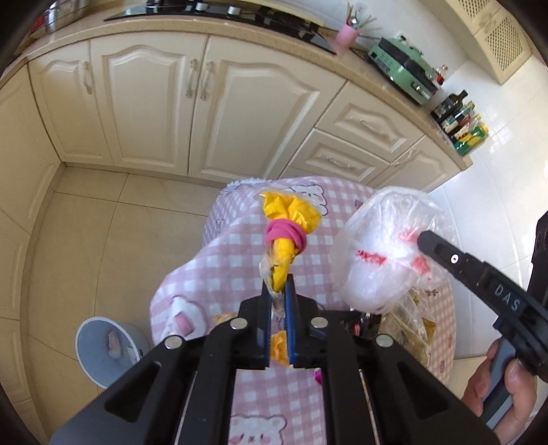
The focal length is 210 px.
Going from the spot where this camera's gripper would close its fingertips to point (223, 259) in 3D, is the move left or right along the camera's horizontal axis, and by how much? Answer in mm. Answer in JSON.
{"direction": "left", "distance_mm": 52}

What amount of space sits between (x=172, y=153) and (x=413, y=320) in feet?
3.01

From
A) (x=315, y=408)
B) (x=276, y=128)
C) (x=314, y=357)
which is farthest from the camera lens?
(x=276, y=128)

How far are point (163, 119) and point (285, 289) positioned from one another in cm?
75.5

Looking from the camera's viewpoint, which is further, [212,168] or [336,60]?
[212,168]

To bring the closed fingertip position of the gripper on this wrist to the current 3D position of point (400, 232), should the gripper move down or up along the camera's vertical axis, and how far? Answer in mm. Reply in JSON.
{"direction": "up", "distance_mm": 31}

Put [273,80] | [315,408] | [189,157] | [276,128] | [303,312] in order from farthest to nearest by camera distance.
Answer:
[189,157] > [276,128] > [273,80] > [315,408] > [303,312]

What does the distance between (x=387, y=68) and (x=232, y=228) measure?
0.85 meters

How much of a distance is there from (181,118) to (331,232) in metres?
0.64

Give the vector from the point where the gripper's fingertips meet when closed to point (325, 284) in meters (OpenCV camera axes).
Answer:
(0.059, 0.032, 0.109)

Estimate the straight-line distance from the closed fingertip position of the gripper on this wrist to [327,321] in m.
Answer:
0.06

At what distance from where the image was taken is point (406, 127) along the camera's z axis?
1.962 feet

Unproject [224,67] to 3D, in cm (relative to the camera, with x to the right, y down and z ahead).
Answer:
(-14.3, -44.4, 44.4)

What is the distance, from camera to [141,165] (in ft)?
2.64

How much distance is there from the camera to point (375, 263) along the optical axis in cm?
16.5

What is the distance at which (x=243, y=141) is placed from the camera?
0.73m

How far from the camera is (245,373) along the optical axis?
0.553 feet

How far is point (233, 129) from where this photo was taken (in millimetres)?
670

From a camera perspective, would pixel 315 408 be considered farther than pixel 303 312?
Yes

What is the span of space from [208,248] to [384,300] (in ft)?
0.59

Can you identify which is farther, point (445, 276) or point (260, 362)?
point (445, 276)

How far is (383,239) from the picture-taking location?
16.5cm

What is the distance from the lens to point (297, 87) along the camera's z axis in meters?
0.51

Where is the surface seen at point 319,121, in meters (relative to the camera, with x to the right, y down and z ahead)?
(0.145, -0.359, 0.632)

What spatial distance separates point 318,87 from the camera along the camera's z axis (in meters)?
0.51

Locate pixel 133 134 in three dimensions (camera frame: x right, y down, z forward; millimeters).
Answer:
(-558, -372, 626)

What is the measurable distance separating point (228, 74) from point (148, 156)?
20.71 inches
